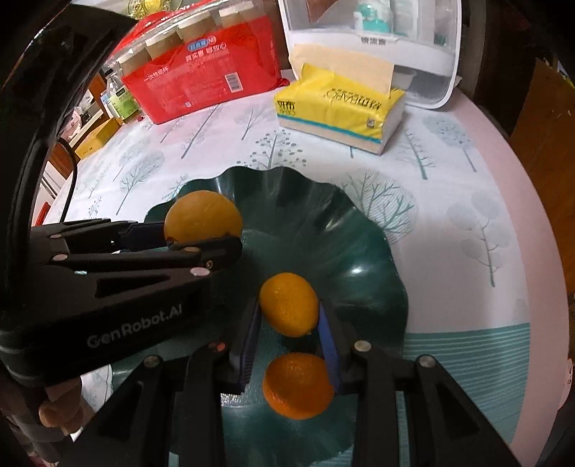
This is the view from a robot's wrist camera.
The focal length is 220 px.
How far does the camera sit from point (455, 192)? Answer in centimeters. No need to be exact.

17

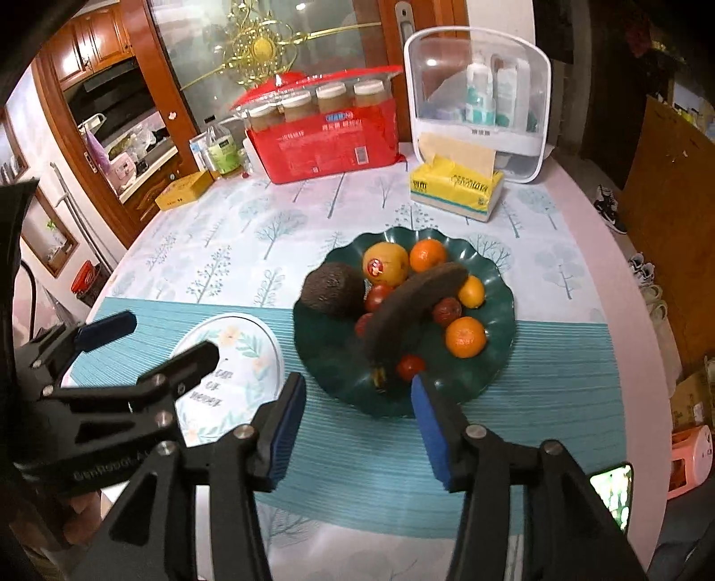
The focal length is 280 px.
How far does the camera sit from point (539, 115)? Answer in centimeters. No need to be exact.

30

